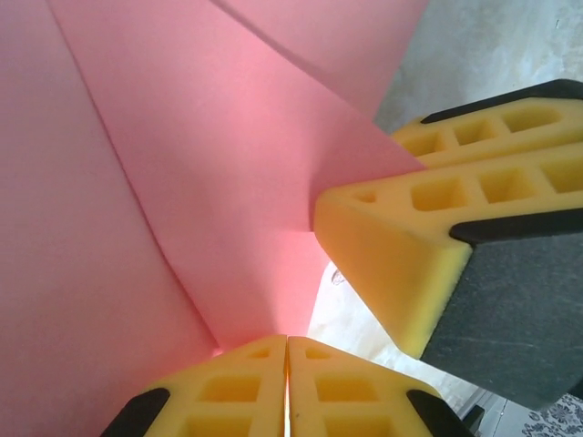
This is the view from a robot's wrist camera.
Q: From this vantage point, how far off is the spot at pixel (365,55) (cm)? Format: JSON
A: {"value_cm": 10.5}
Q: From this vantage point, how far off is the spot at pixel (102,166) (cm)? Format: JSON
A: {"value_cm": 6.6}
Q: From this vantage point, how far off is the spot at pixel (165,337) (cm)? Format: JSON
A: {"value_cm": 8.8}
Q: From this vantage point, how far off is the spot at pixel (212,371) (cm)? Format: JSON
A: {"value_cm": 7.0}
